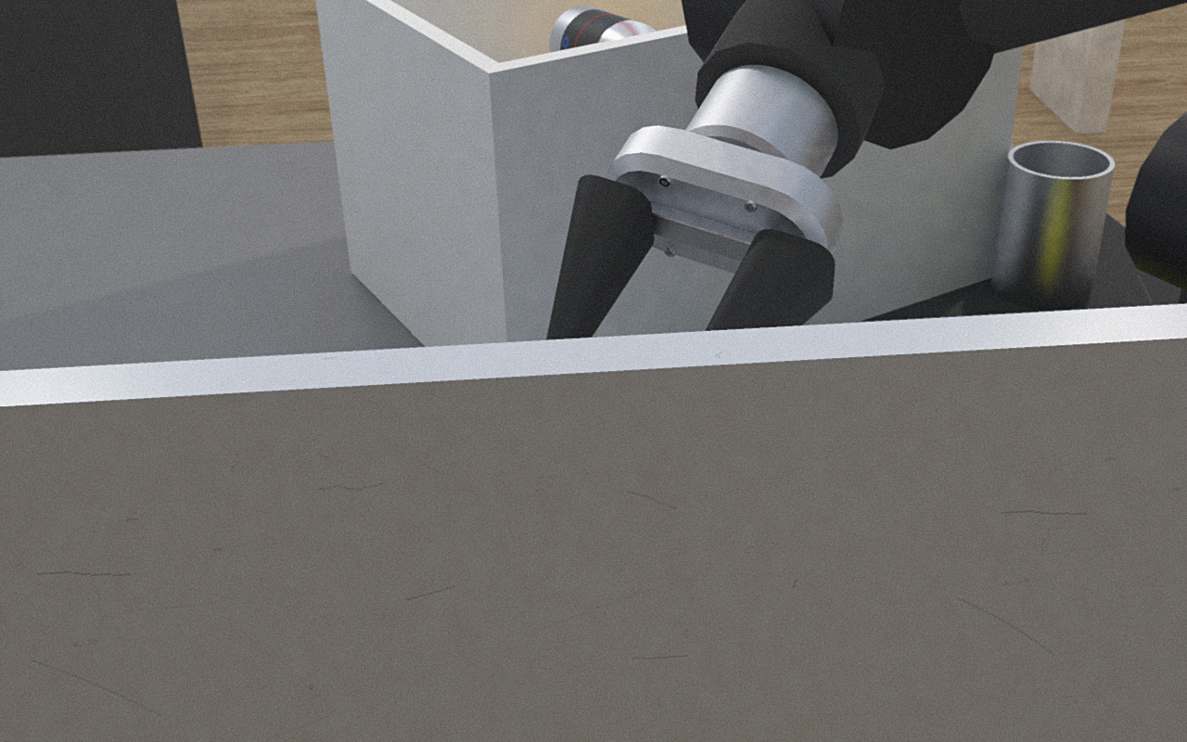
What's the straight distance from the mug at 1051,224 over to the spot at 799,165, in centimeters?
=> 45.3 cm.
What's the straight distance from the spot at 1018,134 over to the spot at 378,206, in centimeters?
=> 319.2 cm.
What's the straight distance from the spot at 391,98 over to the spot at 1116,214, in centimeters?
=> 283.8 cm.
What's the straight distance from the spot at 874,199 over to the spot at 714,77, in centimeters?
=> 34.9 cm.
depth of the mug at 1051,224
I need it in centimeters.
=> 89.1 cm.
